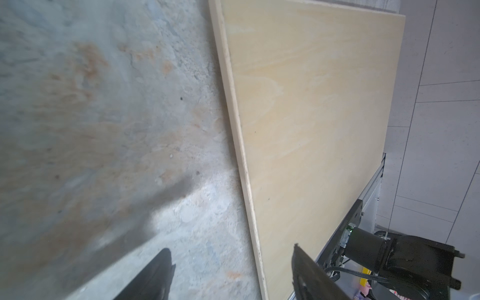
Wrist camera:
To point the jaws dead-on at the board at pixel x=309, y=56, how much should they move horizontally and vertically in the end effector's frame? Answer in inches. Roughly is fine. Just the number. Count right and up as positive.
(3, 4)
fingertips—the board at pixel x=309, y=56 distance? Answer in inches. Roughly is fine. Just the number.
6
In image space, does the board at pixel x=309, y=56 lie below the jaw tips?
no
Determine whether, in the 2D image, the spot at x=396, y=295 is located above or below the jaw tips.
below
